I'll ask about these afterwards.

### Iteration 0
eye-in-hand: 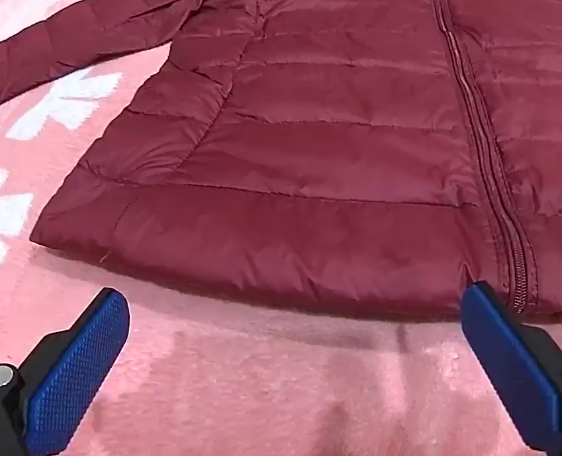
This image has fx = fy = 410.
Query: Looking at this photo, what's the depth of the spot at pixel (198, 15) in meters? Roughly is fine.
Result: About 0.36m
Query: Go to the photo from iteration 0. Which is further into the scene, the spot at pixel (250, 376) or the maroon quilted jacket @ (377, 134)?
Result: The maroon quilted jacket @ (377, 134)

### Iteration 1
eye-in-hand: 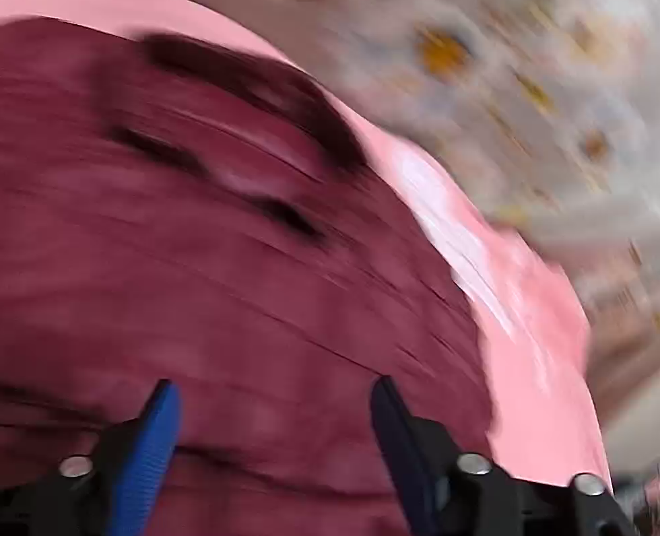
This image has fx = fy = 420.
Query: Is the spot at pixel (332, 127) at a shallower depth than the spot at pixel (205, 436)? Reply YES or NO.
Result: NO
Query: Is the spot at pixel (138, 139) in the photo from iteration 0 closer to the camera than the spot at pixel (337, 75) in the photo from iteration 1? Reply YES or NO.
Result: YES
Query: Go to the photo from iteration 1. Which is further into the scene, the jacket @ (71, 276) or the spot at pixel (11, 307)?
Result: The jacket @ (71, 276)

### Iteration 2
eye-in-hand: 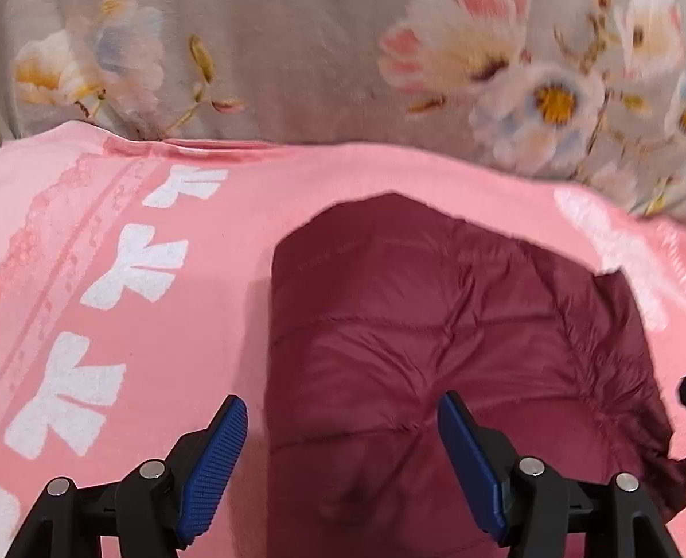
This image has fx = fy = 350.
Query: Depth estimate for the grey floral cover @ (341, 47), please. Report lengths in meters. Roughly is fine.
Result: About 0.35m
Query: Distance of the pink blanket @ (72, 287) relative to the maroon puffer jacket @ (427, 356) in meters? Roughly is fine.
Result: About 0.33m
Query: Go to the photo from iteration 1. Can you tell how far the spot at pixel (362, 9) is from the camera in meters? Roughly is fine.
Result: About 0.39m
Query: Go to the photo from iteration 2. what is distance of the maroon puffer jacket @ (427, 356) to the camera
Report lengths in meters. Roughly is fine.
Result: About 0.18m
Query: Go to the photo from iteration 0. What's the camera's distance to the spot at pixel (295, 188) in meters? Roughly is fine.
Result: About 0.21m
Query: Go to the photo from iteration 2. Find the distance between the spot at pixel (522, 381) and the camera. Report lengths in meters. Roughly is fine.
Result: About 0.17m
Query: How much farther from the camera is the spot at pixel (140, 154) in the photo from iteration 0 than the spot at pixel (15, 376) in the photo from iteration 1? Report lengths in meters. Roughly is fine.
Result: 0.12m
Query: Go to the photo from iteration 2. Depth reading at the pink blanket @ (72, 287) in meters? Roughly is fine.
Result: About 0.28m
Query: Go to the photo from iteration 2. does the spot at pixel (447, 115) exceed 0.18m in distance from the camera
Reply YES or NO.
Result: YES
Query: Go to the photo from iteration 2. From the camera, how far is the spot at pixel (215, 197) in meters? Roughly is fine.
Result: About 0.39m
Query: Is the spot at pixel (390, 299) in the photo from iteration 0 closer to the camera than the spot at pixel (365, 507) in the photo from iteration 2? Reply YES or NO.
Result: NO
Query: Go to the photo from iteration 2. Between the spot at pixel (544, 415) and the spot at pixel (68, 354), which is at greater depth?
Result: The spot at pixel (68, 354)
